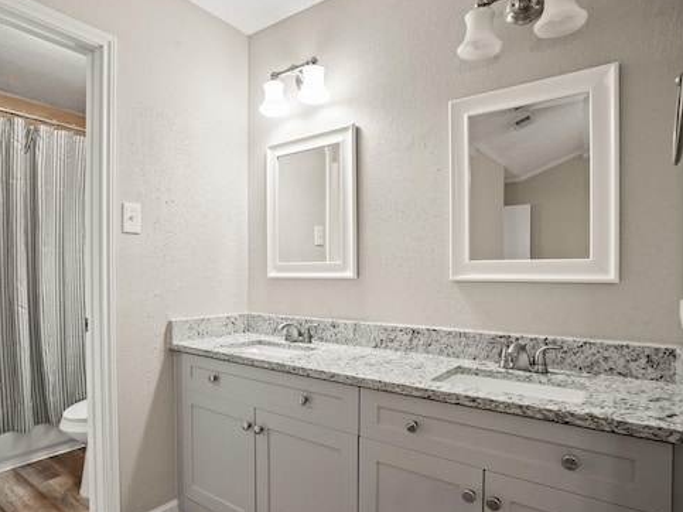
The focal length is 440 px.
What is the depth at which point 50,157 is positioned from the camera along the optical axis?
8.66ft

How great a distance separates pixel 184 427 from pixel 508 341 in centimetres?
141

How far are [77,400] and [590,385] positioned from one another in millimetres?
2827

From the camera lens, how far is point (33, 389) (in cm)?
251

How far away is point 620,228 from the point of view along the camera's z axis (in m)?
1.47

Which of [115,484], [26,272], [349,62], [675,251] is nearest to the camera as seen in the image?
[675,251]

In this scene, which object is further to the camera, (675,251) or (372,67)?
(372,67)

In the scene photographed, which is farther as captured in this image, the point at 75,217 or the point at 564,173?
the point at 75,217

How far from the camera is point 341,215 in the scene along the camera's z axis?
6.68 feet

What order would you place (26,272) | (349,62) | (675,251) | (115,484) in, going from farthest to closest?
(26,272) > (349,62) > (115,484) > (675,251)

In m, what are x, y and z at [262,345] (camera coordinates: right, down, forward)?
(-0.38, 0.42, 2.06)

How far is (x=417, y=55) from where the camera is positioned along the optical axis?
1849 millimetres

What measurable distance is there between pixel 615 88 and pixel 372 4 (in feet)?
3.48

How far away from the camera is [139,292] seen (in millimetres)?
1849

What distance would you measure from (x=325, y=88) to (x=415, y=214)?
0.76 metres

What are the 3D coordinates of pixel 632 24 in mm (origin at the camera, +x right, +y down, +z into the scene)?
(903, -720, 1456)

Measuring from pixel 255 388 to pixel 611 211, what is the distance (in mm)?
1359

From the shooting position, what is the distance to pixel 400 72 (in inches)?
74.5

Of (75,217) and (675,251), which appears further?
(75,217)

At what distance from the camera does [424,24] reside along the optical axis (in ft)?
6.02

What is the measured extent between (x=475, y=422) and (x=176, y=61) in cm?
194

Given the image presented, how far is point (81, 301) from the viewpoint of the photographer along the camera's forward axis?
274 centimetres

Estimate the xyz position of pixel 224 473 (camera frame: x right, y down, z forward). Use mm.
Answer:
(-480, 882, 1751)
